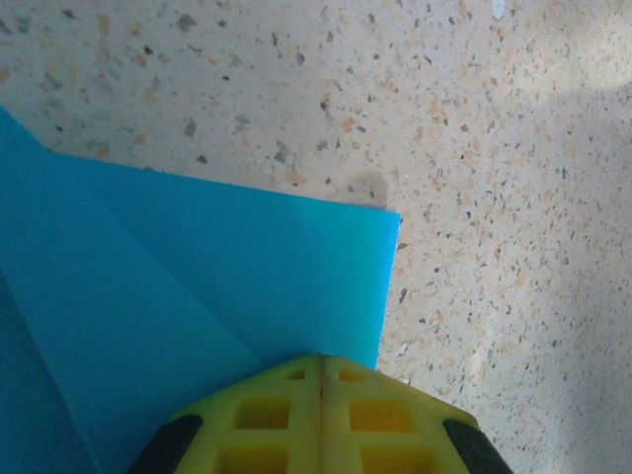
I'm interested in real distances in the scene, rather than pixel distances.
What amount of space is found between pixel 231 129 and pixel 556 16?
0.134 metres

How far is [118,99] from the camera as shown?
6.4cm

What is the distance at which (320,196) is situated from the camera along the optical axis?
0.294ft

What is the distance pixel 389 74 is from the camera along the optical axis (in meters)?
0.097

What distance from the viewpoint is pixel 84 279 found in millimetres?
62

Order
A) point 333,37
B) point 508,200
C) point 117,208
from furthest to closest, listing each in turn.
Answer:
point 508,200, point 333,37, point 117,208

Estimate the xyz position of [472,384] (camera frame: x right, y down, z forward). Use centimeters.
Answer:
(5.5, 5.3, 13.5)

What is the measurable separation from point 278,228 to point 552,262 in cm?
13.1

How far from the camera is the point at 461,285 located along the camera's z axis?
12.5 centimetres

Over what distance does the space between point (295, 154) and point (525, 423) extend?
0.156 metres

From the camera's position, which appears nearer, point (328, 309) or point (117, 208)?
point (117, 208)

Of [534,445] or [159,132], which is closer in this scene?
[159,132]

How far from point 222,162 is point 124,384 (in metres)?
0.045

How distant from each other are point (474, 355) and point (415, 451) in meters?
0.086

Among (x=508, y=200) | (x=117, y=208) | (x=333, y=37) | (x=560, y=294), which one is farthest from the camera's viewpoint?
(x=560, y=294)

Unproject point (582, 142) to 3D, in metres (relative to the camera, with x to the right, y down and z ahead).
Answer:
(0.112, -0.039, 0.160)

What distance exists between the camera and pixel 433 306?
11.7 cm

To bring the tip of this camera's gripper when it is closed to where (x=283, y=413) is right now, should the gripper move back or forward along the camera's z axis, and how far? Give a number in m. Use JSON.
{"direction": "back", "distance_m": 0.021}

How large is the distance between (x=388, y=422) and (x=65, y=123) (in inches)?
3.02

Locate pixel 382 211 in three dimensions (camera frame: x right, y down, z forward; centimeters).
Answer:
(1.7, -0.6, 10.0)

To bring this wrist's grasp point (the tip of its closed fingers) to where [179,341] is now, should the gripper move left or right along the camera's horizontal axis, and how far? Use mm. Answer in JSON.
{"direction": "left", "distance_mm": 27}

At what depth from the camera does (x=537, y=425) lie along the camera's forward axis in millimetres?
169

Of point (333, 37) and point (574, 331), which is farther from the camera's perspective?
point (574, 331)

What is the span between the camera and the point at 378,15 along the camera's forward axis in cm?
9.3

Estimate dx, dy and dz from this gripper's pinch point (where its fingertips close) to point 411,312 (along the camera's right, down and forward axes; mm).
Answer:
(27, -12, 19)

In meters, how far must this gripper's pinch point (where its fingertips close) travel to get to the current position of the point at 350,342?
0.011

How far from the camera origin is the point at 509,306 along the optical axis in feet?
0.468
